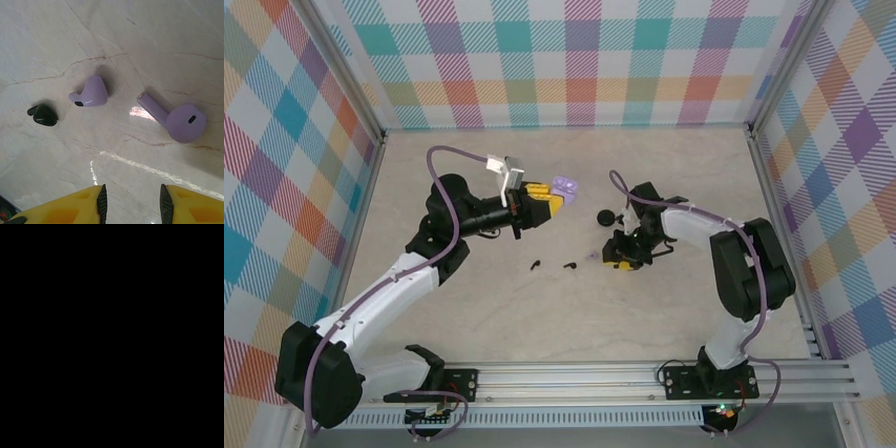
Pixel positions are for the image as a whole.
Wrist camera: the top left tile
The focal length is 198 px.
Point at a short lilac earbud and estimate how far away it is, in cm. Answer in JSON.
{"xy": [90, 92], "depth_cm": 10.0}
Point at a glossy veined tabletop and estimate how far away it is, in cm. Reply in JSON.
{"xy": [212, 50], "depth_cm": 7.1}
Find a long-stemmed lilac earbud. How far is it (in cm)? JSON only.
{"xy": [175, 118], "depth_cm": 8.9}
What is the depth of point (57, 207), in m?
0.069
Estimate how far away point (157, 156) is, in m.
0.110
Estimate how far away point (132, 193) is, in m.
0.141
